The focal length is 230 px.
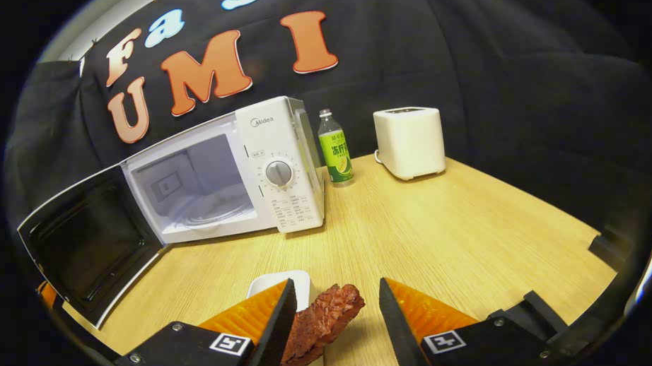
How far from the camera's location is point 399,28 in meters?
0.583

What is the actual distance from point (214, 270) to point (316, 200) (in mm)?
224

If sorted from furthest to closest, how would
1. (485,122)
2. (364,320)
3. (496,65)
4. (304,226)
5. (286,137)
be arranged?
(485,122) → (496,65) → (304,226) → (286,137) → (364,320)

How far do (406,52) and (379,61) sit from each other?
11.4 cm

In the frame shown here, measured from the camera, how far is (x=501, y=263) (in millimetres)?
182

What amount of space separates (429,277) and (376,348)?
0.109 meters

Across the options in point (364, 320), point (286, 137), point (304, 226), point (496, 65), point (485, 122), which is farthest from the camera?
point (485, 122)

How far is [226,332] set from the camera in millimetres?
72

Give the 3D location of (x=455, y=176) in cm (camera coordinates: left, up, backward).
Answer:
(-28.1, 1.7, -43.0)

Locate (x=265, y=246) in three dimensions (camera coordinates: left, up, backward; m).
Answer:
(0.105, -0.125, -0.363)

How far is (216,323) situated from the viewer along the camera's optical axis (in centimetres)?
7.8

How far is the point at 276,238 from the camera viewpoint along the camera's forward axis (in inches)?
15.11

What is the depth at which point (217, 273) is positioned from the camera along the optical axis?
31.1cm

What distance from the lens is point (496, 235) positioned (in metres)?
0.228

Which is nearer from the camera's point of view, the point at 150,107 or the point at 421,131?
the point at 421,131

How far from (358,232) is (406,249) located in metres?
0.093

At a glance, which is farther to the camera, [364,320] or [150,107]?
[150,107]

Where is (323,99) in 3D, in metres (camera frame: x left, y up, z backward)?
(0.010, 0.311, -0.690)

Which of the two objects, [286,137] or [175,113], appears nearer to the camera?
[286,137]

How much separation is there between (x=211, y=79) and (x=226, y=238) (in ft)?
2.015

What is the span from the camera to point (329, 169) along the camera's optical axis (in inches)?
21.36

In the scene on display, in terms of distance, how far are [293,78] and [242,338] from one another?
2.474ft

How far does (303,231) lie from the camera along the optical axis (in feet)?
1.271
